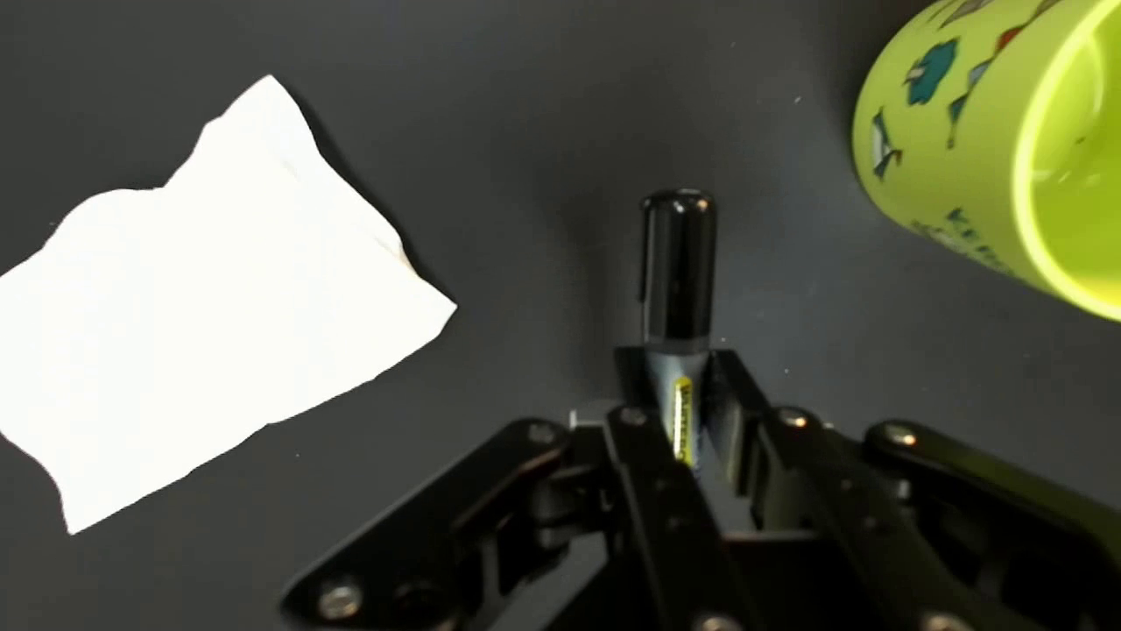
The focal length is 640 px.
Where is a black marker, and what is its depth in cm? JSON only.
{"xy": [680, 320], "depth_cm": 16.1}
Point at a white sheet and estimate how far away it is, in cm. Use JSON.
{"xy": [211, 307], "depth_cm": 25.1}
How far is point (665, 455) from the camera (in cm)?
11.5
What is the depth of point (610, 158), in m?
0.231
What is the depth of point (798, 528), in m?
0.106
